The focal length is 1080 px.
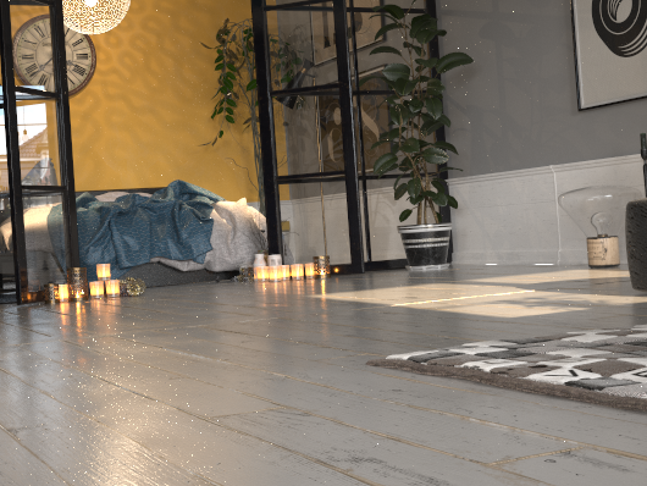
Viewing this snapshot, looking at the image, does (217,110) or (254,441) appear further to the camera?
(217,110)

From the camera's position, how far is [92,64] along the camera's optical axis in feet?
30.1

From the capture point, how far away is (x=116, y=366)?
2.73m

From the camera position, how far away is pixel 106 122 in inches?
365

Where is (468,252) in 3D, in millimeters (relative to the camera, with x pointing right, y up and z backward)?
(992, -61, -7477)

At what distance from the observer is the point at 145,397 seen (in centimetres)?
220

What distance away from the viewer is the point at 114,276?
7.00 m

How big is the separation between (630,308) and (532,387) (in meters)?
1.60

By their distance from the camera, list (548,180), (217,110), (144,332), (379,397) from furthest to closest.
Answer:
(217,110)
(548,180)
(144,332)
(379,397)

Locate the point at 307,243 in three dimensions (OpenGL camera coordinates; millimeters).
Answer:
(-108, -3, -6964)

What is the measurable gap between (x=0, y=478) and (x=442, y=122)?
5.70m

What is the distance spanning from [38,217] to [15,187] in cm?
28

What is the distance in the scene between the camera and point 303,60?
6.93 metres

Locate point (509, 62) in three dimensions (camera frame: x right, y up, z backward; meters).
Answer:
(1.18, 1.15, -6.90)

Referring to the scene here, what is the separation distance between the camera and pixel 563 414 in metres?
1.69

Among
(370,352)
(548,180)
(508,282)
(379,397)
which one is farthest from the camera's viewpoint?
(548,180)

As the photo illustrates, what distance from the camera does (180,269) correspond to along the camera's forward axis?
719cm

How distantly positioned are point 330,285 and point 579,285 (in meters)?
1.71

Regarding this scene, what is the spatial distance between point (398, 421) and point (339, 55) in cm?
531

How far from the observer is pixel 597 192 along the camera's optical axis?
5667 mm

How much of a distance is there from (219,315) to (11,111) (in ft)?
7.51

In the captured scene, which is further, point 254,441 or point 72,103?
point 72,103
